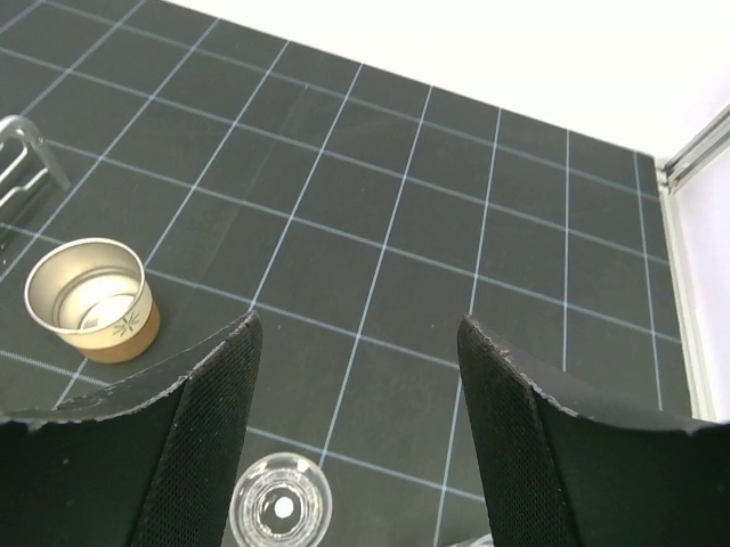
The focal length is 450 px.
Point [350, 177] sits 52.4 centimetres from the camera.
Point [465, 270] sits 48.5 centimetres from the camera.
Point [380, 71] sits 63.6 centimetres from the camera.
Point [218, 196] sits 47.7 centimetres from the camera.
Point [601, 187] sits 59.7 centimetres from the camera.
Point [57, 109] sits 49.6 centimetres from the camera.
